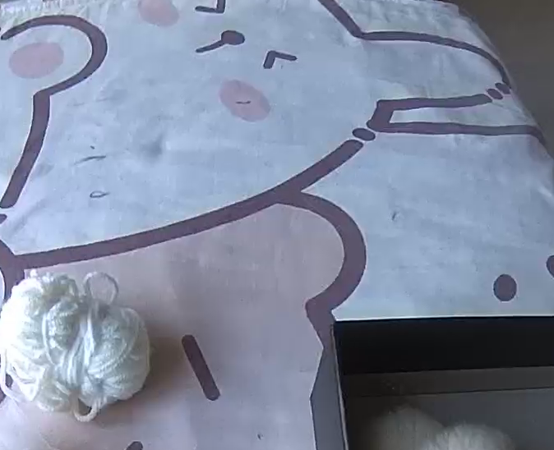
The vector from the point at 76,101 to the bear-print cloth at 218,142 has a length of 11.2 centimetres.
As far as I can tell, the bear-print cloth at 218,142 is 37.7 centimetres from the camera.
Measured point to point, the point at 330,232 and the point at 360,377 are 10.6 centimetres apart.
The actual distance between the point at 3,349 and the point at 173,328 is close to 8.6 centimetres.
In terms of distance to the camera, between the point at 3,349 and the point at 219,258 the larger belongs to the point at 219,258.
